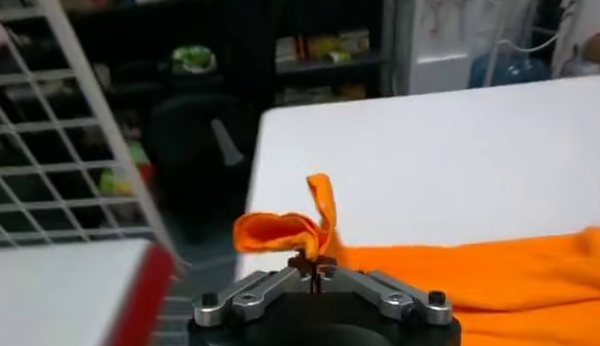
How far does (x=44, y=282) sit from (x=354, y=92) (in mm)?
1817

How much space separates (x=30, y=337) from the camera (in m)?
0.32

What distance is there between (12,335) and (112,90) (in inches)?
65.30

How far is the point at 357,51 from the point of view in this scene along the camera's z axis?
1794 millimetres

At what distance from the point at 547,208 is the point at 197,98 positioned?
0.91 m

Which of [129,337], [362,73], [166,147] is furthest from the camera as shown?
[362,73]

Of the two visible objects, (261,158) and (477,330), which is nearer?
(477,330)

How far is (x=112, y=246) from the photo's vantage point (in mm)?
410

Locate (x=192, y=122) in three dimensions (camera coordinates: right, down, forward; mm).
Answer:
(-336, -156, 1068)

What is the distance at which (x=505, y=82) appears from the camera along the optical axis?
1709mm

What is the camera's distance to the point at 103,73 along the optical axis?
1796 millimetres

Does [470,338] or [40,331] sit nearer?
[470,338]

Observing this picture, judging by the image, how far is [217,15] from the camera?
4.788 ft

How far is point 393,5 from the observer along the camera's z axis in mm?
1641

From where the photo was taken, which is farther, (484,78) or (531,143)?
(484,78)

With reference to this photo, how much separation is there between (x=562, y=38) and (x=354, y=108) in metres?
1.64

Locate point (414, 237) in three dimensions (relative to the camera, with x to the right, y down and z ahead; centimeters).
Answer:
(12.2, 6.9, 36.4)

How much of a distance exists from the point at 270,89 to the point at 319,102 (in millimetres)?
681

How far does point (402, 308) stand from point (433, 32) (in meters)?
1.66

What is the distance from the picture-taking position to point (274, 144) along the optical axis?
541 mm

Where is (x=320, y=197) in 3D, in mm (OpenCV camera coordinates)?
(17, 20, 286)

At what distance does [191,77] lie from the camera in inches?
66.29

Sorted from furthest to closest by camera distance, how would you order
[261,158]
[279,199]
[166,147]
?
[166,147], [261,158], [279,199]
